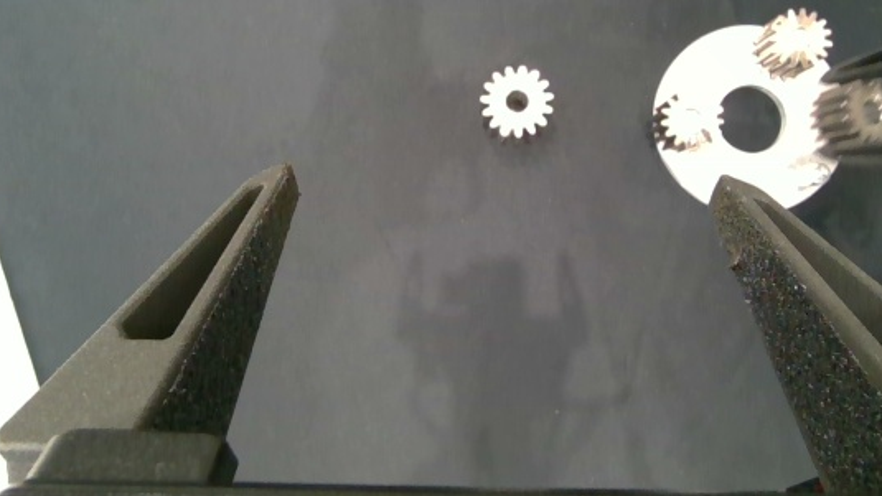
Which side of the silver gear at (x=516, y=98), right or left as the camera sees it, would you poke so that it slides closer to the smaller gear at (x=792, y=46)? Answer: Left
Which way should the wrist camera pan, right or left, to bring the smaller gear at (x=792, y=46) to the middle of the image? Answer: Right
